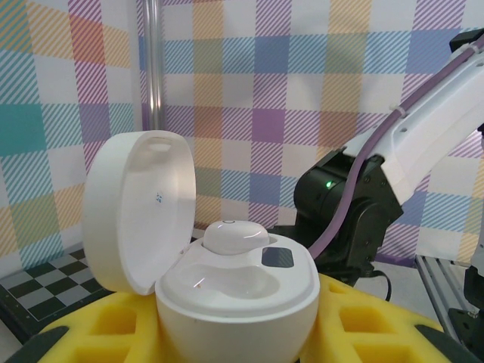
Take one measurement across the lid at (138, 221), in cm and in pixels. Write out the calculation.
Actual size ≈ 3.6 cm
Endpoints: (135, 292), (142, 131)
Apparent size = √((142 - 135)² + (292 - 131)²) = 161 px
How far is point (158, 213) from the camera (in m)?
0.09
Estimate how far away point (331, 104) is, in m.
0.72
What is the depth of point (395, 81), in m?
0.67
